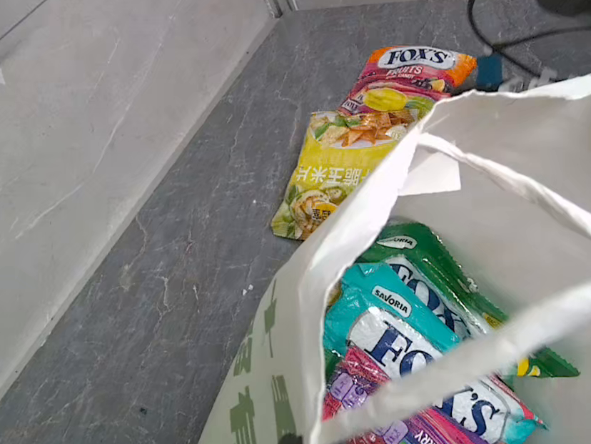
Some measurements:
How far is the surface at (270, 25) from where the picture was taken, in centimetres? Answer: 78.2
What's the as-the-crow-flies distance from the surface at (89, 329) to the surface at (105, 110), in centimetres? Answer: 24.6
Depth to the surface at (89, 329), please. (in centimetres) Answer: 51.8
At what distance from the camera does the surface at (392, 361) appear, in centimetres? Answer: 22.8
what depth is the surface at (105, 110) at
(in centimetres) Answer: 59.3
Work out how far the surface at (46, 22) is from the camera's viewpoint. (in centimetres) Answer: 52.0
